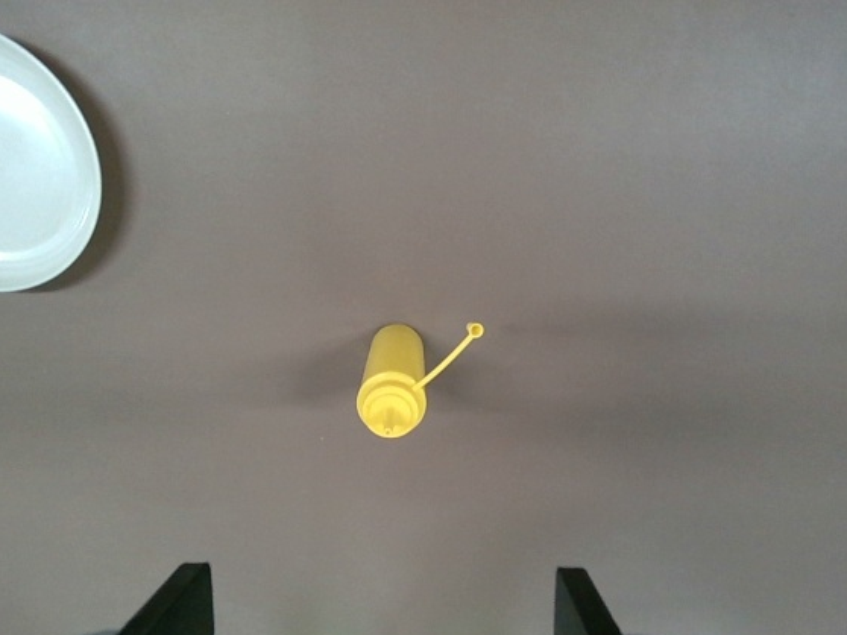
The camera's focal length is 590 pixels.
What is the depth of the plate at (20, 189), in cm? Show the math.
True size: about 18.2 cm
Opposite edges: (19, 47), (19, 289)
Apparent size = 289 - 47 = 242 px
Distance from the camera = focal length * true size / apparent size = 590 * 18.2 / 242 = 44.4 cm
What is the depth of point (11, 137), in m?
0.462
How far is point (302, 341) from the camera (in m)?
0.530
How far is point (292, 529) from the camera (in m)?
0.593
